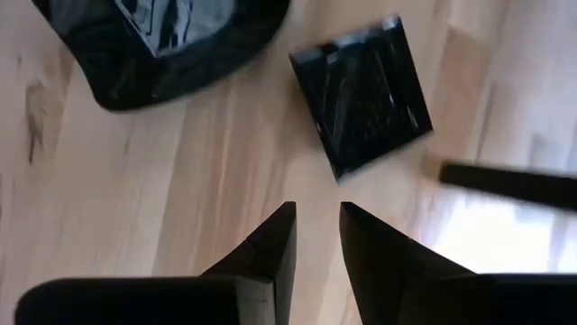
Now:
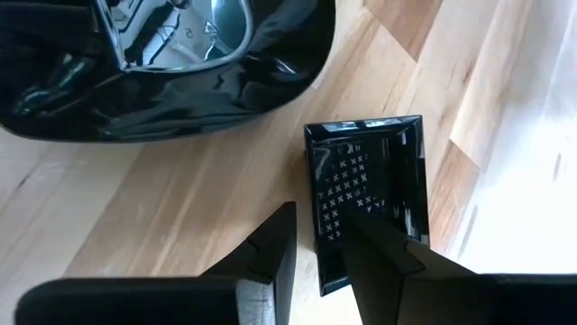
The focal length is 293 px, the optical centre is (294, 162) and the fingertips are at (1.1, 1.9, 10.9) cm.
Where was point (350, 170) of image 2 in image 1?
[350, 85]
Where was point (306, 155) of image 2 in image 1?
[300, 85]
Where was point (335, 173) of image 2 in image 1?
[337, 93]
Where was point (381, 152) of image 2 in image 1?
[377, 62]
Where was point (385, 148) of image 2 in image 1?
[378, 58]
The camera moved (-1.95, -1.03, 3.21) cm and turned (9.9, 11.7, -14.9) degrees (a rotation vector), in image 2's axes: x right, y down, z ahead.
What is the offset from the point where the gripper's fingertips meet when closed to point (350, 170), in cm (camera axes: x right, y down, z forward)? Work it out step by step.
Same point in image 1: (350, 85)
Lens distortion: small
With the camera's turn undone = (350, 85) rotated by (-9.9, -11.7, 14.9) degrees = (300, 146)
Shift in x = 300 - 350 = -50 px
Pixels from centre = 300 - 294 = 6 px
Depth = (focal length * move right - pixels from centre * move ahead) / shift = (293 * (-1.95) - 6 * 3.21) / (-50) = (-571.35 - 19.26) / (-50) = -590.61 / (-50) = 11.8 cm
Right of the camera = (x - centre x) * depth / focal length = (350 - 294) * 11.8 / 293 = 2.3 cm
Down from the camera = (y - centre y) * depth / focal length = (170 - 162) * 11.8 / 293 = 0.3 cm
Offset = (right, down, depth) - fingertips = (2.3, 0.3, 11.8) - (1.1, 1.9, 10.9) = (1.2, -1.6, 0.9) cm
Would the fingertips close on that exact spot? maybe
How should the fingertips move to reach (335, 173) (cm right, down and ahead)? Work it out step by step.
Same point in image 1: (337, 93)
Lens distortion: small
With the camera's turn undone = (337, 93) rotated by (-9.9, -11.7, 14.9) degrees = (286, 150)
Shift in x = 286 - 335 = -49 px
Pixels from centre = 286 - 294 = -8 px
Depth = (focal length * move right - pixels from centre * move ahead) / shift = (293 * (-1.95) - (-8) * 3.21) / (-49) = (-571.35 - (-25.68)) / (-49) = -545.67 / (-49) = 11.1 cm
Right of the camera = (x - centre x) * depth / focal length = (335 - 294) * 11.1 / 293 = 1.6 cm
Down from the camera = (y - centre y) * depth / focal length = (173 - 162) * 11.1 / 293 = 0.4 cm
Offset = (right, down, depth) - fingertips = (1.6, 0.4, 11.1) - (1.1, 1.9, 10.9) = (0.5, -1.5, 0.2) cm
Would the fingertips close on that exact spot? maybe
